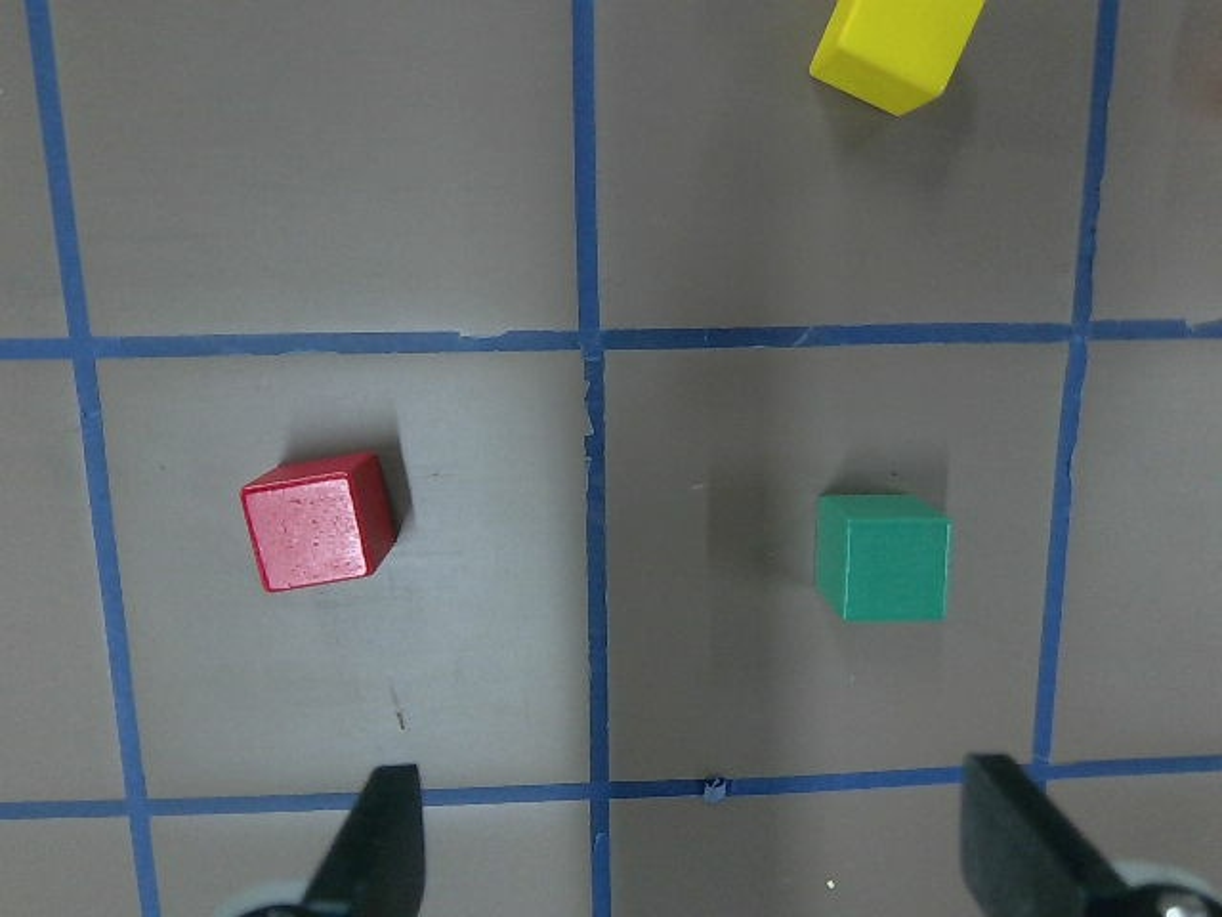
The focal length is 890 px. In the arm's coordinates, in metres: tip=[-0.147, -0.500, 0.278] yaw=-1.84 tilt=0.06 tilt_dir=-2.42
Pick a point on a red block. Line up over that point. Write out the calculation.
Red block: at (319, 524)
Spot straight below the gripper: (614, 493)
Gap right in the picture: about -0.131 m
Gap up in the picture: about 0.000 m
Picture right, in the arm's axes = (cos(yaw), sin(yaw)) = (cos(-1.84), sin(-1.84)) = (-0.266, -0.964)
Picture up, in the arm's axes = (-sin(yaw), cos(yaw)) = (0.964, -0.266)
Move = gap right * picture right + gap up * picture up = -0.131 * (-0.266, -0.964) + 0.000 * (0.964, -0.266) = (0.035, 0.126) m
Goal = tip + move = (-0.147, -0.500) + (0.035, 0.126) = (-0.112, -0.374) m
Length of the move = sqrt(0.035^2 + 0.126^2) = 0.131 m
Lined up before the move (within 0.02 m)? 0.131 >= 0.02, so no
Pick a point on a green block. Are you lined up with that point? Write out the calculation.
Green block: at (884, 545)
Spot straight below the gripper: (614, 493)
Gap right in the picture: about 0.120 m
Gap up in the picture: about -0.019 m
Picture right, in the arm's axes = (cos(yaw), sin(yaw)) = (cos(-1.84), sin(-1.84)) = (-0.266, -0.964)
Picture up, in the arm's axes = (-sin(yaw), cos(yaw)) = (0.964, -0.266)
Move = gap right * picture right + gap up * picture up = 0.120 * (-0.266, -0.964) + (-0.019) * (0.964, -0.266) = (-0.050, -0.111) m
Goal = tip + move = (-0.147, -0.500) + (-0.050, -0.111) = (-0.197, -0.611) m
Length of the move = sqrt((-0.050)^2 + (-0.111)^2) = 0.122 m
Lined up (within 0.02 m)? 0.122 >= 0.02, so no
